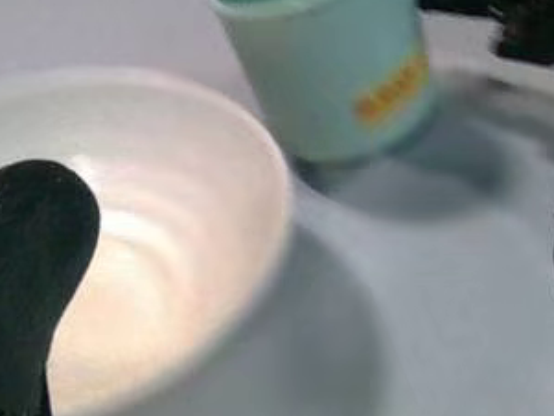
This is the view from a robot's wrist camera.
Operator: Checking: how far is the spot at 181,164 from my camera right now (cm)? Leave out the unit.
Robot: 28.3
Operator: Could you estimate how far the white bowl seen at 153,196 is from the camera (cm)? Leave out the unit.
Robot: 28.8
Operator: is the camera less than 20cm away from the green mug seen at 328,30
Robot: nope
Operator: I need to know if the spot at 52,291 is closer than 20cm to the camera.
Robot: yep
